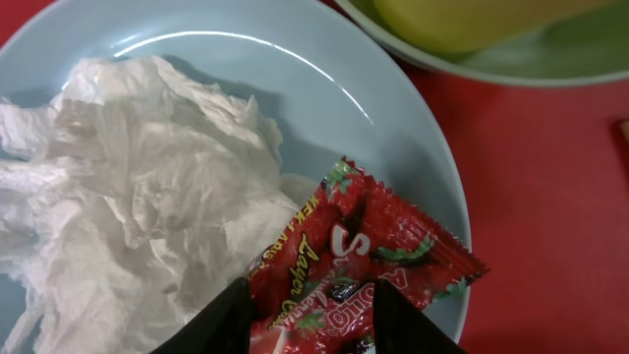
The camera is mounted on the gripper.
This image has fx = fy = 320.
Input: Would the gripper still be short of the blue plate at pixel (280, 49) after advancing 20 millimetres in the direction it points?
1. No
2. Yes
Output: 2
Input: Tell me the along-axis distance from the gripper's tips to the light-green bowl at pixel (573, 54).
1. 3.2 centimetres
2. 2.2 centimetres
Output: 1
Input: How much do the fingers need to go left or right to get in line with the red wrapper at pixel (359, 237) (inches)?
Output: Right: 0.5 inches.
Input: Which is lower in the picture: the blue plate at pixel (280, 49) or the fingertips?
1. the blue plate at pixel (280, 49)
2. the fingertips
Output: 2
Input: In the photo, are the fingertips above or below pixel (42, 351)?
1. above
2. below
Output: 1
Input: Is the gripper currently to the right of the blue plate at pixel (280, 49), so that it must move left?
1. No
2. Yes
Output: 2
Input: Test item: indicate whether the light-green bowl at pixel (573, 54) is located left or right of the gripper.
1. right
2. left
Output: 1
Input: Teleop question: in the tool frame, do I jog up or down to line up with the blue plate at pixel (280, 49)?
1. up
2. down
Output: 1
